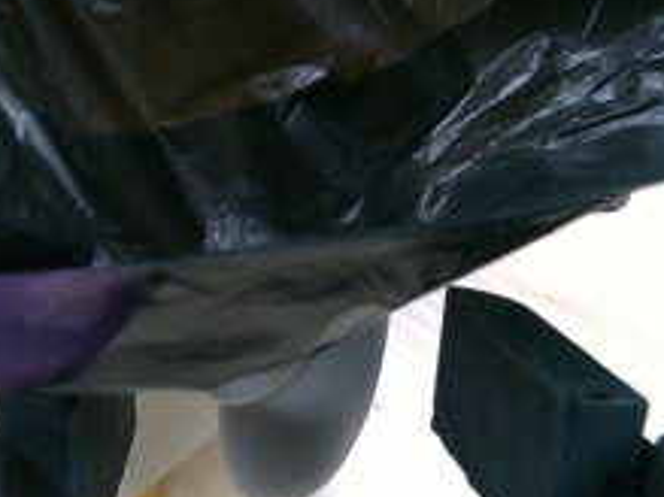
The point at (425, 434) has a depth from the camera of 30.2 cm.
In this image, the depth of the point at (589, 225) is roughly 41.4 cm.
From the lens, the point at (598, 492) is about 7.6 cm away.
The camera sees the point at (574, 365) at a depth of 8.1 cm.
The point at (662, 398) lies at roughly 33.1 cm from the camera.
